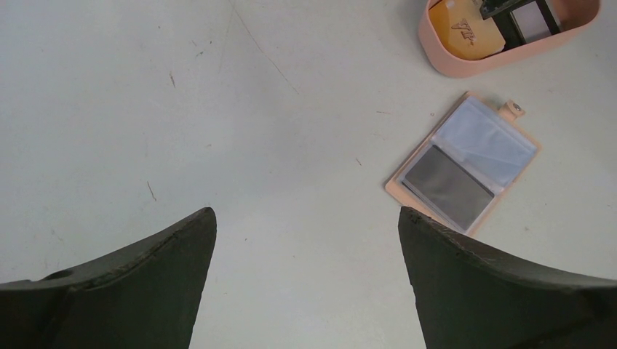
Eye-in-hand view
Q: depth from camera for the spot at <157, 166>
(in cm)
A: about 36.5 centimeters
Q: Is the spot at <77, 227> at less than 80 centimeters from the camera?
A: yes
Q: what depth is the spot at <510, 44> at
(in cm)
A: about 36.2 centimeters
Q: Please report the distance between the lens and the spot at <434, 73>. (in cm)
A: about 37.7 centimeters
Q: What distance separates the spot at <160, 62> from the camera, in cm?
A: about 39.2 centimeters
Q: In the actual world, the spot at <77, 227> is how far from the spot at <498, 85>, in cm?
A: about 51.8 centimeters
